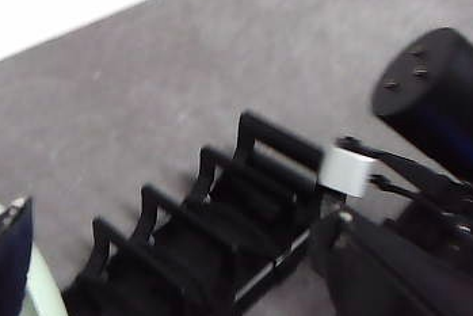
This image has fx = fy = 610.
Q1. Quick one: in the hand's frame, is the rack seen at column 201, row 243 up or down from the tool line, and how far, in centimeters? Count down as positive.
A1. 21.7

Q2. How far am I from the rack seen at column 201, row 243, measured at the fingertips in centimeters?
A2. 38.0

